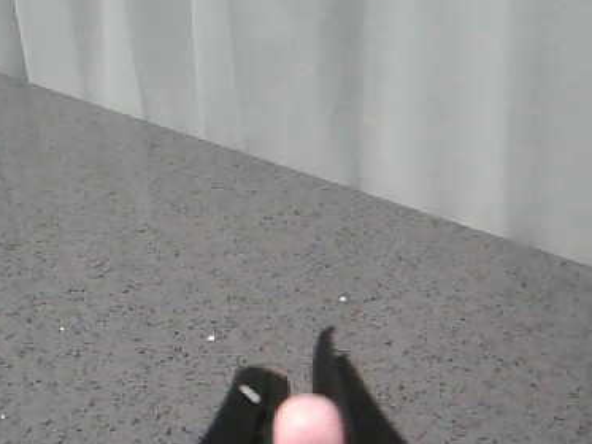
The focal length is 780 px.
Q1. Please report the distance between the lens and the spot at (x=83, y=267). No need to be exact.
A1. That's 58 centimeters.

Q2. Does the spot at (x=134, y=227) appear closer to the camera than the spot at (x=167, y=317) in this picture?
A2. no

Q3. Is the spot at (x=526, y=360) more remote from the camera than the spot at (x=57, y=189)?
A3. no

Q4. Could you estimate how far the spot at (x=440, y=400) is from the camera? No need to be exact.
A4. Maybe 46 centimeters.

Q5. Would you say the spot at (x=435, y=73) sits under 30 centimeters away from the camera?
A5. no

